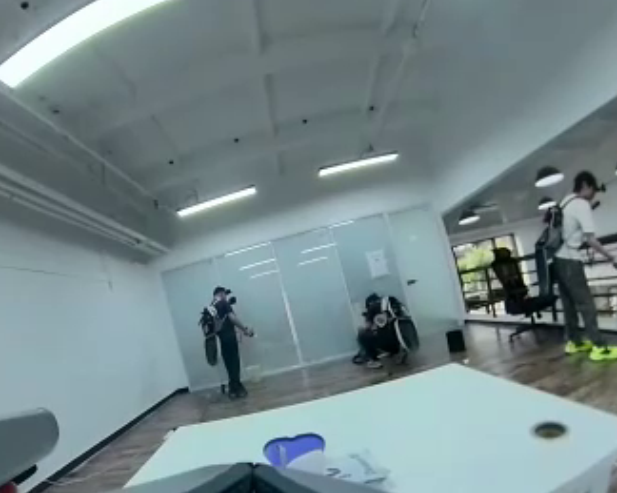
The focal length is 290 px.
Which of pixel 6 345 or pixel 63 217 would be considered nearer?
pixel 6 345

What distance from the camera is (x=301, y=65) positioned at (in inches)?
126.60

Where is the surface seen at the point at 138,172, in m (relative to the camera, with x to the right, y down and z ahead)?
(-2.504, -1.252, 3.993)

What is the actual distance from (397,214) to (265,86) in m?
3.050

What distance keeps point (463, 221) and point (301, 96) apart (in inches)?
161.76

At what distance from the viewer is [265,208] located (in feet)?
17.050

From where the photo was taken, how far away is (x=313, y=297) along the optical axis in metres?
4.828

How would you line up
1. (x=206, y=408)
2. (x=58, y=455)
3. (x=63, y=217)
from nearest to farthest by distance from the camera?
(x=58, y=455)
(x=63, y=217)
(x=206, y=408)

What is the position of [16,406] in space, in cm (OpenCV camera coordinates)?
(-235.6, 115.2, 133.4)

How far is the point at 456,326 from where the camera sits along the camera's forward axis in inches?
189.34

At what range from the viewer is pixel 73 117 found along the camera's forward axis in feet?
8.355

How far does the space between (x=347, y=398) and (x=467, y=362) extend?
2777 mm

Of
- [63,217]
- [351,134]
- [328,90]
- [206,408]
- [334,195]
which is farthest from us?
[334,195]

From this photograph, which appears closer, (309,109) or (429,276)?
(309,109)

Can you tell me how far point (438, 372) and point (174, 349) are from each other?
4.878m

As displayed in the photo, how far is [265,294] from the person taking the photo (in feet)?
15.818

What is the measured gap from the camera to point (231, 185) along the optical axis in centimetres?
516.0

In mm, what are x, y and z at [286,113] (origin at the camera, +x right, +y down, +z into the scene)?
(-257, -1858, 4042)

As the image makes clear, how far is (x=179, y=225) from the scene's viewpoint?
5086 millimetres

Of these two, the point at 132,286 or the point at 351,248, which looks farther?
the point at 351,248

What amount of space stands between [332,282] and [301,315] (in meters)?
0.752

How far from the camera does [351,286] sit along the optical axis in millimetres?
4902

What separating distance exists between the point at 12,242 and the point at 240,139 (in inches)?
128.38
